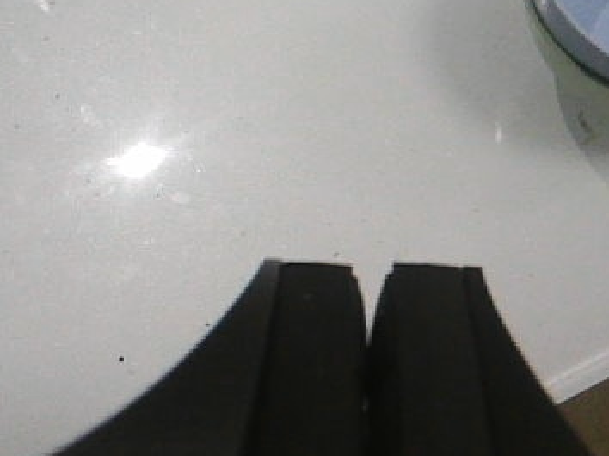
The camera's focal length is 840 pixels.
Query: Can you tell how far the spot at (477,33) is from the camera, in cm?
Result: about 41 centimetres
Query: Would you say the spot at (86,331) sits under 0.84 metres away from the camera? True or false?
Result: true
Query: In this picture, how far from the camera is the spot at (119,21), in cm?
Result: about 44 centimetres
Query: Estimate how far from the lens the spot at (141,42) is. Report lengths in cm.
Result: about 44 centimetres
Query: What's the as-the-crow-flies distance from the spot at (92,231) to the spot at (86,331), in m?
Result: about 0.05 metres
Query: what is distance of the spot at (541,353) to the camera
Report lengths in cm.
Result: about 35 centimetres
